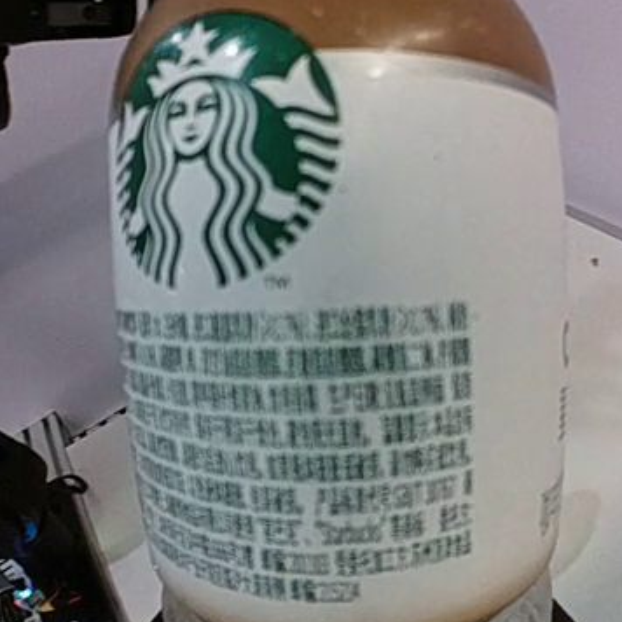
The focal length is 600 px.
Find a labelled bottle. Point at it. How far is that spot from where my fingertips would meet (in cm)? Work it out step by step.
Where the fingertips would meet: at (358, 598), depth ≈ 9.3 cm
Labelled bottle: at (339, 257), depth ≈ 4.5 cm
Forward = object depth - fingertip depth = 4.5 - 9.3 = -4.8 cm
Right of the fingertips ≈ -0.2 cm
Down from the fingertips ≈ -5.5 cm
Straight-line distance = √(forward² + right² + down²) = √((-4.8)² + (-0.2)² + (-5.5)²) = 7.3 cm
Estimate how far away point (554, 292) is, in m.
0.055
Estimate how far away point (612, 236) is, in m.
0.732
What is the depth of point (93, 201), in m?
0.597
